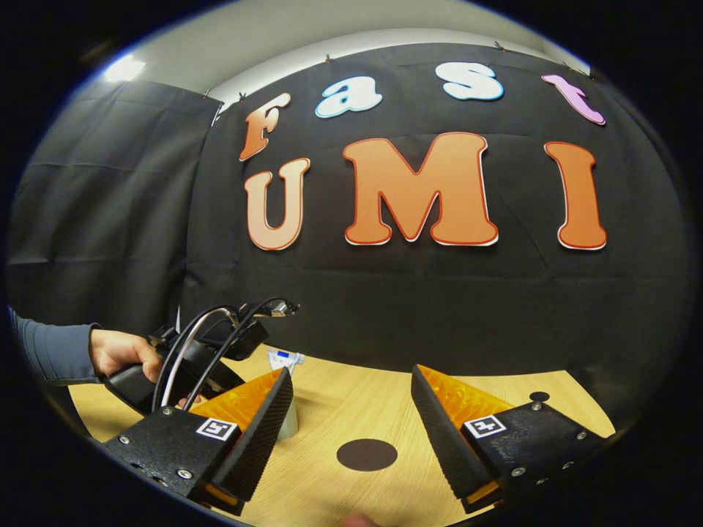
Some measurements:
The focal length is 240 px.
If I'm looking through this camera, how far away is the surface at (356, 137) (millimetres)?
565 millimetres

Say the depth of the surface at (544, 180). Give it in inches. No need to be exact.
14 inches

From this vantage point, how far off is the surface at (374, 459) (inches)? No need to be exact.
10 inches

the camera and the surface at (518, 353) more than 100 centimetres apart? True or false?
false

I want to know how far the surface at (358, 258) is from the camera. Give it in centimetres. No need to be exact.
58 centimetres

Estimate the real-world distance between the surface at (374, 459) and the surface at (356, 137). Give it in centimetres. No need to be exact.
77 centimetres

